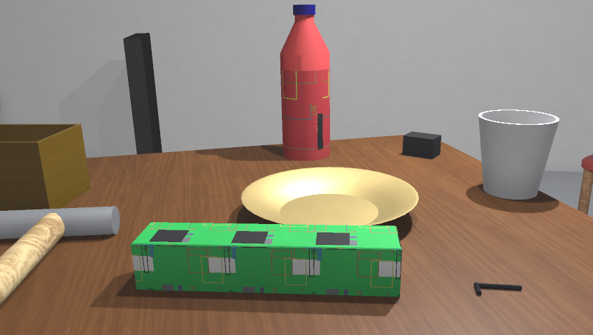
distance camera the plate seen at (329, 197)
In inches, please. Number only. 22.0
Is the hex key seen at (495, 286) nearer than 40 in to the camera or not? Yes.
Is the box seen at (268, 259) less than 9.6 in away from where the picture was taken? No.
How far does the camera sit from the spot at pixel (378, 175), in inches? Number only. 22.5
Tell me the distance from the camera to the spot at pixel (91, 171). In inches, please. Number only. 26.9
Which is at a greater distance from the camera, the spot at pixel (587, 289) or the bottle seen at (305, 89)? bottle seen at (305, 89)
